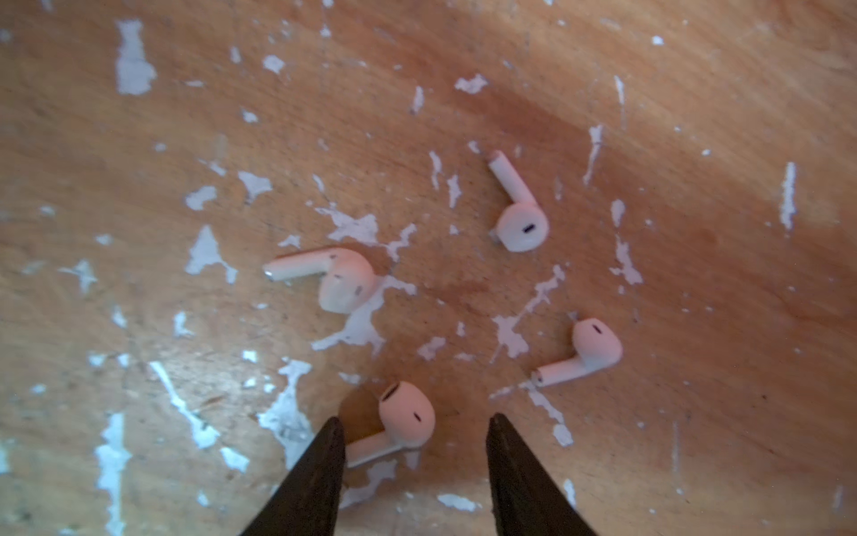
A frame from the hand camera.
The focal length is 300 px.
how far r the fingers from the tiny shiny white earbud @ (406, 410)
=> 0.6 cm
